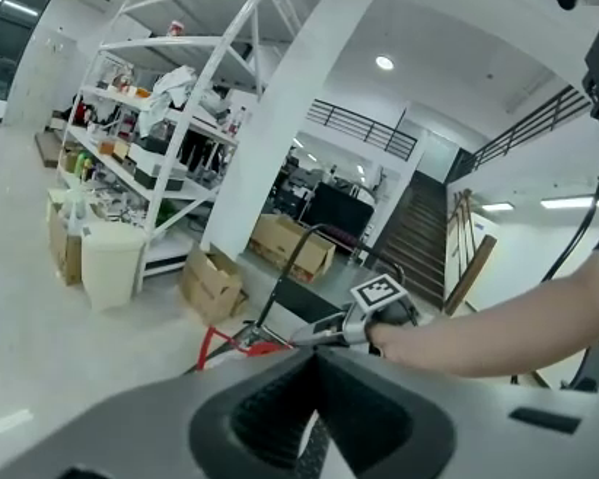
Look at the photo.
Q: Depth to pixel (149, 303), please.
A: 1.15 m
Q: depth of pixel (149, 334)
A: 0.97 m
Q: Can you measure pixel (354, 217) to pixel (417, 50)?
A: 5.55 m
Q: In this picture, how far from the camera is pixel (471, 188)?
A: 4.07 m
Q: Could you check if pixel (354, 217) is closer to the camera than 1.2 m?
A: no
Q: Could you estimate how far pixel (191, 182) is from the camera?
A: 1.61 m
